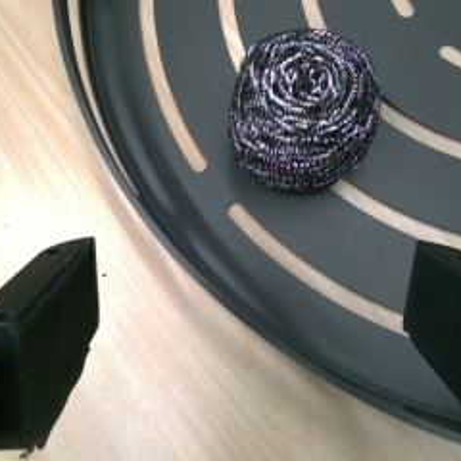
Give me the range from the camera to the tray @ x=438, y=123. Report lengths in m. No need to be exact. 0.18 m
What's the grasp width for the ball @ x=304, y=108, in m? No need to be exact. 0.06 m
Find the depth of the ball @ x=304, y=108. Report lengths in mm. 151 mm
